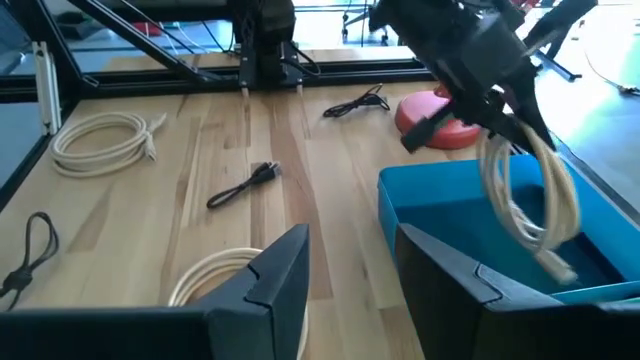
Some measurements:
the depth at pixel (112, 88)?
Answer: Looks like 0.610 m.
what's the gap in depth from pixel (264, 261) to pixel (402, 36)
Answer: Around 0.232 m deeper.
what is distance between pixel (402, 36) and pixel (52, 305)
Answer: 0.446 m or so.
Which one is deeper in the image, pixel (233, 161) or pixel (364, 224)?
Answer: It's pixel (233, 161).
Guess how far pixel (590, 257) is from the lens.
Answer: The camera is 0.391 m from pixel (590, 257).
